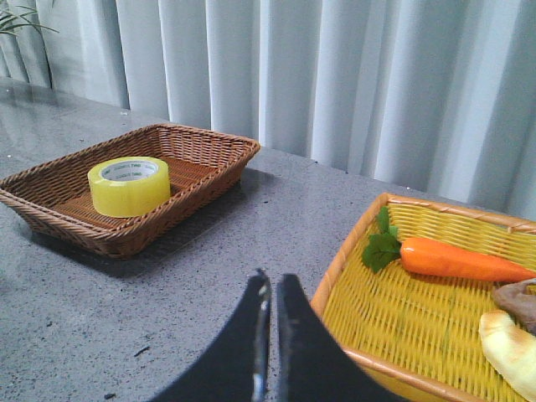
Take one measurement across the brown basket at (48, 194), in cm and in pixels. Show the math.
True size ≈ 34.2 cm
Edge pixels: (33, 229), (259, 146)
Size in the image = √((259 - 33)² + (229 - 146)²) = 241 px
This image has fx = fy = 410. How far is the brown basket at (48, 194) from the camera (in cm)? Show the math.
Depth = focal length · true size / size in the image = 410 · 34.2 / 241 = 58.2 cm
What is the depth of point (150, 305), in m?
0.437
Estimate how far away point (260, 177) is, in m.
0.727
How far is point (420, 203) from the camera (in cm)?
52.5
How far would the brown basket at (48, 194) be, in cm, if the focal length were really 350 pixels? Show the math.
Depth = focal length · true size / size in the image = 350 · 34.2 / 241 = 49.7 cm
